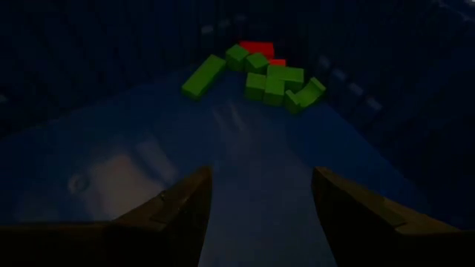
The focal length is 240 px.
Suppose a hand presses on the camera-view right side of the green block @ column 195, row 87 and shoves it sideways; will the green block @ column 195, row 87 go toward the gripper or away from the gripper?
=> away from the gripper
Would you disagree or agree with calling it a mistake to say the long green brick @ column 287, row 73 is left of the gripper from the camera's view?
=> agree
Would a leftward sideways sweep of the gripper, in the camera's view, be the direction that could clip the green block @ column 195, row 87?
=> yes
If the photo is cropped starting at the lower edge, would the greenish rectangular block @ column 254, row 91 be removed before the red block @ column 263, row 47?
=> yes
